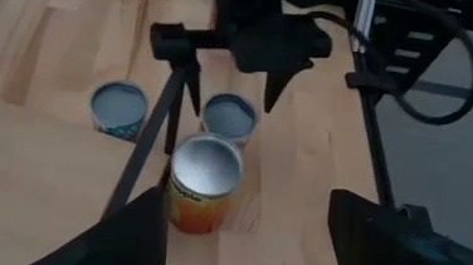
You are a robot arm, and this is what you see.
The silver-topped can at pixel (120, 103) is, relative to the gripper in this image, on the left.
the depth move for the thin black rod at pixel (172, 88) to reach the silver-topped can at pixel (120, 103), relative to the camera, is farther
The correct sideways move for the gripper to avoid the thin black rod at pixel (172, 88) is to the right.
